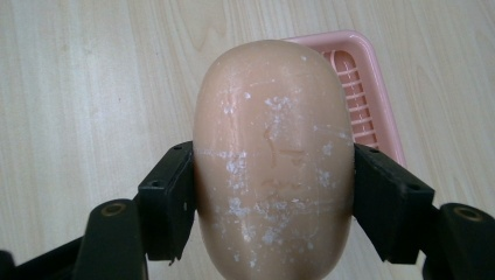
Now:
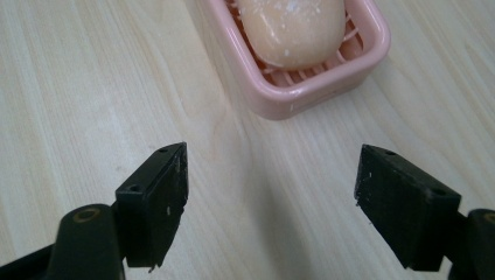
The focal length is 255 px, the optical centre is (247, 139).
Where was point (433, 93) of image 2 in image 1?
hidden
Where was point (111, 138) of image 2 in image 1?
hidden
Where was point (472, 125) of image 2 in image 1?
hidden
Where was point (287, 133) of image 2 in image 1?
hidden
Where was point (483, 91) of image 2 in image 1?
hidden
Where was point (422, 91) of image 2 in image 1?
hidden
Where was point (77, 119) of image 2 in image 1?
[118, 173]
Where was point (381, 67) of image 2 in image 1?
hidden
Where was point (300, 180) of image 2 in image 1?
hidden
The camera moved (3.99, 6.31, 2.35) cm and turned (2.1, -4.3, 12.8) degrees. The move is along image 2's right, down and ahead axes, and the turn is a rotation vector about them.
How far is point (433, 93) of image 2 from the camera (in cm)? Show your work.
Match in image 1: hidden, so can't triangulate
Depth ≈ 16.8 cm
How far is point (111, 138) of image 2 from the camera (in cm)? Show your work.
Match in image 1: hidden, so can't triangulate
Depth ≈ 16.2 cm
